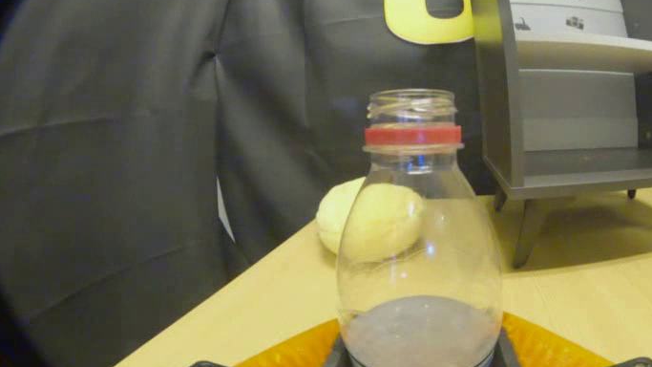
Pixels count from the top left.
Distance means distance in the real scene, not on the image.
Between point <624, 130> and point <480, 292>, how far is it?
Taking depth into account, point <480, 292> and point <624, 130> are 71.8 centimeters apart.
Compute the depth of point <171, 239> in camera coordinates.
In camera coordinates, point <171, 239> has a depth of 74.6 centimeters.
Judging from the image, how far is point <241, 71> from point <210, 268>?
Straight-line distance, point <241, 71> to point <210, 268>: 67.9 centimeters.
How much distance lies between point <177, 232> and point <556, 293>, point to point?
From point <177, 232> to point <556, 293> it is 85.0 centimeters.
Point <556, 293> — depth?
Seen from the camera, point <556, 293> lies at a depth of 28.0 centimeters.
